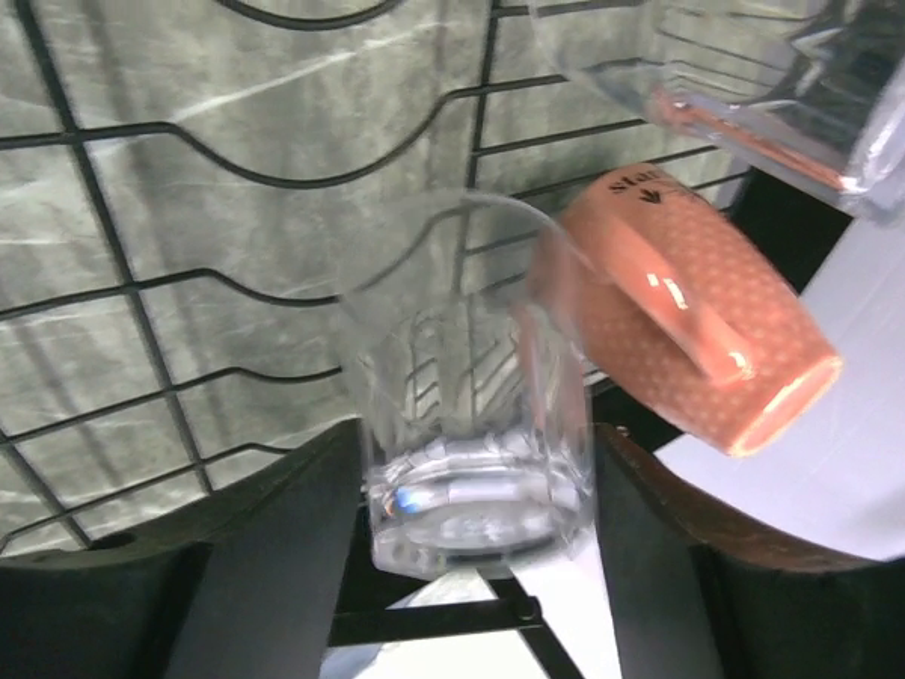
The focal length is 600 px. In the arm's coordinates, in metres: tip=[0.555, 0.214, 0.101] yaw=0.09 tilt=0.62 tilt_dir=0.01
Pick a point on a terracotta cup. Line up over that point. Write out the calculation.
Terracotta cup: at (691, 323)
Going straight down, the gripper lands at: (336, 259)
Error right in the image ~ 0.063 m
Error up in the image ~ 0.008 m, ignoring height (the point only appears below the landing spot because of the viewpoint)
Image right, in the arm's axes = (cos(yaw), sin(yaw)) = (cos(0.09), sin(0.09)) = (0.996, 0.090)
Image up, in the arm's axes = (-sin(yaw), cos(yaw)) = (-0.090, 0.996)
Move = error right * image right + error up * image up = 0.063 * (0.996, 0.090) + 0.008 * (-0.090, 0.996) = (0.062, 0.014) m
Target = tip + move = (0.555, 0.214) + (0.062, 0.014) = (0.617, 0.228) m
Length of the move = sqrt(0.062**2 + 0.014**2) = 0.064 m
Lined up to begin with (within 0.02 m)? 0.064 >= 0.02, so no
